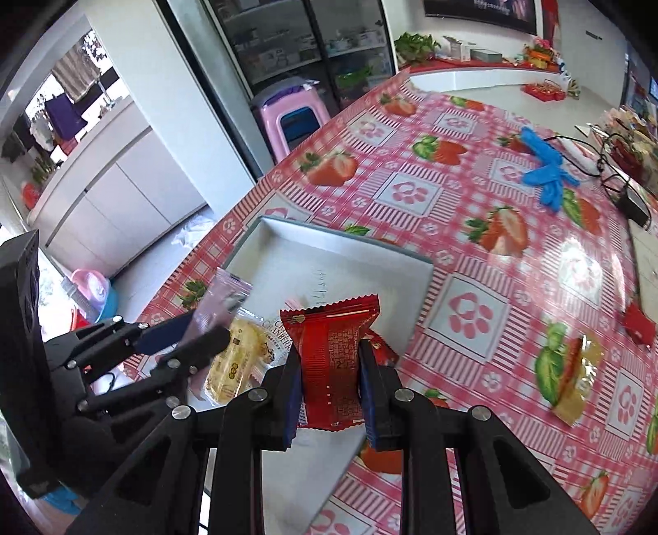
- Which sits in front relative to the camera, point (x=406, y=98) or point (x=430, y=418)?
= point (x=430, y=418)
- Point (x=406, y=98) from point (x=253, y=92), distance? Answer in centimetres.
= 108
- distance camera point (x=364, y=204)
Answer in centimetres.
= 31
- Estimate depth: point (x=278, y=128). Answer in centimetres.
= 98
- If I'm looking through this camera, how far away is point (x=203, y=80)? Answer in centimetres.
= 68
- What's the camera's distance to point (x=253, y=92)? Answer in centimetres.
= 106
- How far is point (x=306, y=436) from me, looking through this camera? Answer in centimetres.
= 19
